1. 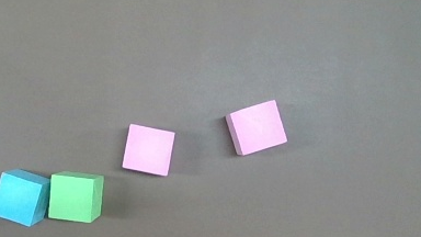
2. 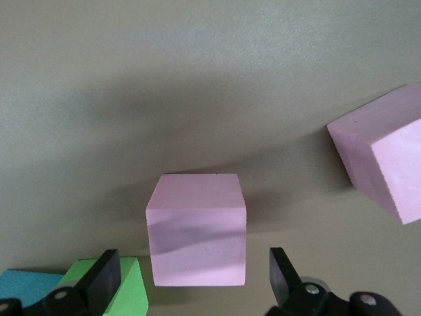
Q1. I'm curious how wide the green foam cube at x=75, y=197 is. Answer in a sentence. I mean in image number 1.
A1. A gripper closing on the green foam cube at x=75, y=197 needs an opening of about 0.075 metres.

